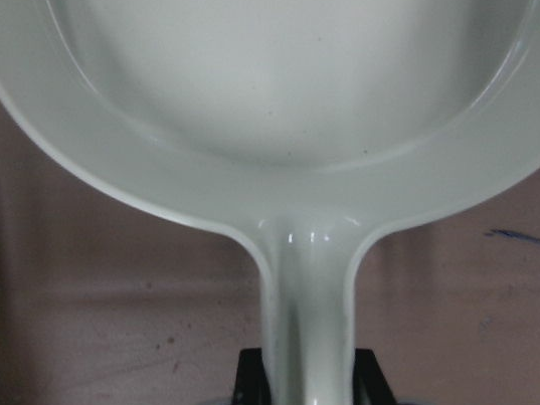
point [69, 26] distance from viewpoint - 7.4 inches
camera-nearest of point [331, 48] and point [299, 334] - Point [299, 334]
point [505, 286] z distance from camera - 12.2 inches
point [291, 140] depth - 7.9 inches
